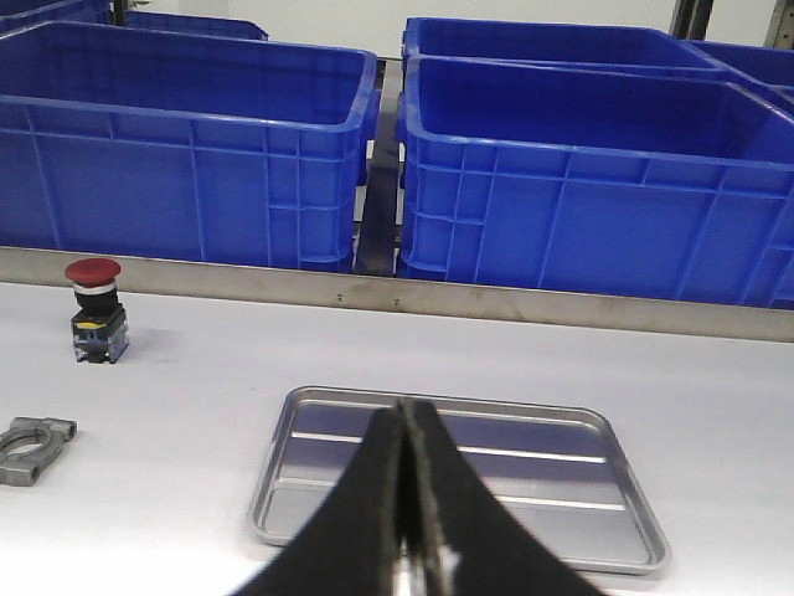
How far in front of the end effector tip, along its axis, is the metal tray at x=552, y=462?
About 24.9 cm.

wrist view, how much up or down to line the jaws with the metal tray?
18.7 cm down in the tool frame.

how much left or right till im lined up with the metal tray
From here, 10.3 cm to the right.

